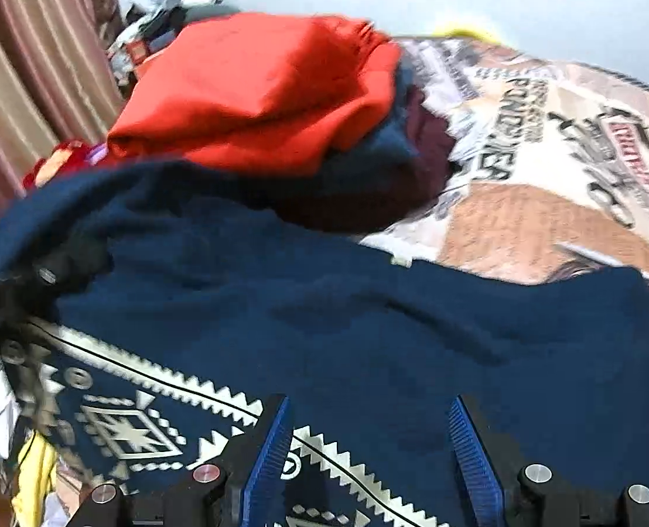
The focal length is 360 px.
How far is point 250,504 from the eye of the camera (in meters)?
0.064

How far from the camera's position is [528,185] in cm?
30.2

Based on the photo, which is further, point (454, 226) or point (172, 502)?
point (454, 226)

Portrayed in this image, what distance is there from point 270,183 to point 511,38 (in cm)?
124.0

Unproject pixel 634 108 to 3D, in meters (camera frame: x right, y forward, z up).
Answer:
(0.491, 0.381, 0.288)

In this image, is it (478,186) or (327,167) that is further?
(478,186)

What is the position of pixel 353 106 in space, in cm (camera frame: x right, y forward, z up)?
(1.8, 24.7, 11.8)

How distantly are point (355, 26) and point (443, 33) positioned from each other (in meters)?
1.109

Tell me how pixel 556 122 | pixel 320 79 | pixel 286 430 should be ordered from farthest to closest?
pixel 556 122
pixel 320 79
pixel 286 430

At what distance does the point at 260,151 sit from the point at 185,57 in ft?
0.471

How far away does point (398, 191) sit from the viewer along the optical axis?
1.031ft

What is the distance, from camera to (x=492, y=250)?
0.878 ft

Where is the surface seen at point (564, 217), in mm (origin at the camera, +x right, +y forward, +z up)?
(214, 268, 49)

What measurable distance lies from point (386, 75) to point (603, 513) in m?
0.315

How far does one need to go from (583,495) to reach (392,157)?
10.33 inches

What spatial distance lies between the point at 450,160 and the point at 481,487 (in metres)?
0.382

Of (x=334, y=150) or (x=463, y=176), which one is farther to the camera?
(x=463, y=176)

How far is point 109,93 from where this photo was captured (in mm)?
1342

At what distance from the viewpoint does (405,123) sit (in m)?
0.320

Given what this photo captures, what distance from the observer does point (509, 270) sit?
251 mm

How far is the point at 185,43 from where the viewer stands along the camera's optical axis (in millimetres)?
299

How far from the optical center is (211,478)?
0.069 metres

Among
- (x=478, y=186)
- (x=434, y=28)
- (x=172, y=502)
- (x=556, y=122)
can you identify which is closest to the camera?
(x=172, y=502)
